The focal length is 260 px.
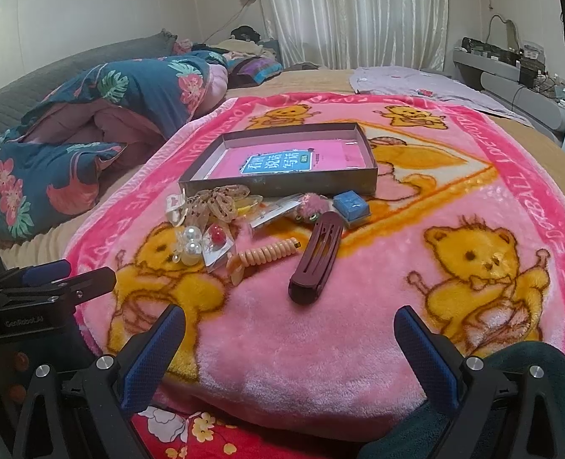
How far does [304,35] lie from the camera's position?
222.9 centimetres

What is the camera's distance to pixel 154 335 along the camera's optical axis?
8.6 cm

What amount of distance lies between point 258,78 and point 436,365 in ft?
5.077

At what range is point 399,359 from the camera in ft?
0.617

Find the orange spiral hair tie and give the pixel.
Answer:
(264, 253)

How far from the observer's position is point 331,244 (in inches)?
10.56

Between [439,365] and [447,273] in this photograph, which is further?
[447,273]

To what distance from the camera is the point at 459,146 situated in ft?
1.476

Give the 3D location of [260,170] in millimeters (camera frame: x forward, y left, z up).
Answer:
(449, 39, 105)

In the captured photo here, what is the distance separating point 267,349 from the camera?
220 mm

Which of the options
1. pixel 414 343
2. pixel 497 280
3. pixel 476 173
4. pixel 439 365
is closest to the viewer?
pixel 439 365

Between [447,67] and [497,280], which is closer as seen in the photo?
[497,280]

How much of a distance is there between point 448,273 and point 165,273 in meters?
0.320

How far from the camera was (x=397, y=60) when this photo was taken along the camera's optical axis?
2.187 metres

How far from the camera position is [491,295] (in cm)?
19.6

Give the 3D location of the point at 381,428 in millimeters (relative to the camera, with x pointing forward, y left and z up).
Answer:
(178, -94, -189)

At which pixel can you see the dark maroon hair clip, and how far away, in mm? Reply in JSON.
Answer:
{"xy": [316, 257], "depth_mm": 257}

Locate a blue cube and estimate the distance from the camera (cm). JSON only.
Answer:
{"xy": [350, 208], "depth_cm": 29.1}

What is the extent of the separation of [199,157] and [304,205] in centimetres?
26.5

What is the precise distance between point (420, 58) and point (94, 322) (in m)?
3.255
